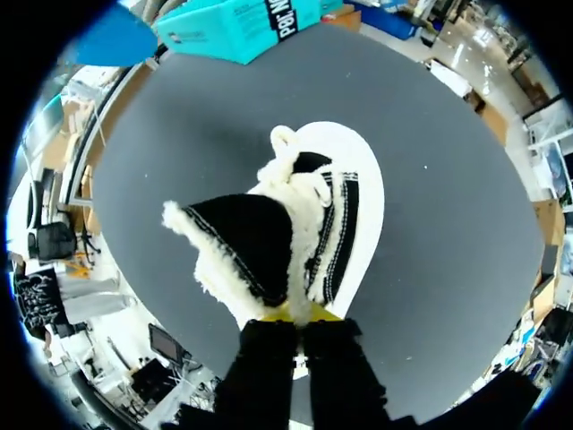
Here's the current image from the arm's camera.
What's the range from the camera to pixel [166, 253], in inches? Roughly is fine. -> 9 in
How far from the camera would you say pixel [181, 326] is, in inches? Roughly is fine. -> 9 in
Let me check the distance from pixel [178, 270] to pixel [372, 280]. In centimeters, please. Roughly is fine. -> 27 cm
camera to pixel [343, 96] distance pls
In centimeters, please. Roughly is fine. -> 21 cm
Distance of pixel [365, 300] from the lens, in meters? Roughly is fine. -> 0.21 m
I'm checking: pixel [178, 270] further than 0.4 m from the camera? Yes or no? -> no
